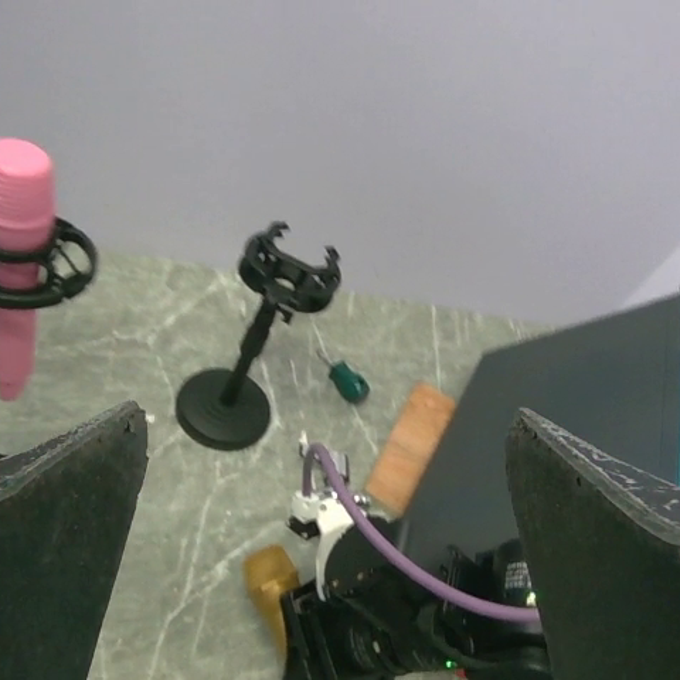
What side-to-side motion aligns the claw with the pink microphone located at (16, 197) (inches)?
7.6 in to the left

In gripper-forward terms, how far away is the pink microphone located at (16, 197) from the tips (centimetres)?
21.1 cm

